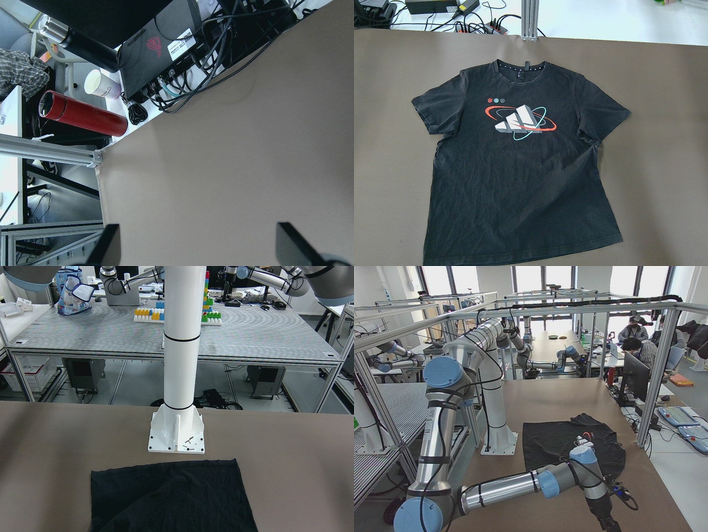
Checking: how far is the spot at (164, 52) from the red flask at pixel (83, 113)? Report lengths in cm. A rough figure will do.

Roughly 26 cm.

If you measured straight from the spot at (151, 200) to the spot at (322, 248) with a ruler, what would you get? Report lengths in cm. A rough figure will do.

About 34 cm.

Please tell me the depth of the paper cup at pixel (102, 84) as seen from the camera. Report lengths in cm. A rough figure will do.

The camera is 76 cm from the paper cup at pixel (102, 84).

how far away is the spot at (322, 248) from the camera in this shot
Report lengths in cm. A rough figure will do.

I'd estimate 37 cm.

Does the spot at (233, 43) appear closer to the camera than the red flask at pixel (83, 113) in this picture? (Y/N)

Y

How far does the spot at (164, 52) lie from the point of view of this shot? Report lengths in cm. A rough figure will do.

The spot at (164, 52) sits about 64 cm away.

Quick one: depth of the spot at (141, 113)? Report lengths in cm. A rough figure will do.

I'd say 72 cm.

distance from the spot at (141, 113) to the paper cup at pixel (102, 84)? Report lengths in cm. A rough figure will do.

Estimated: 15 cm.

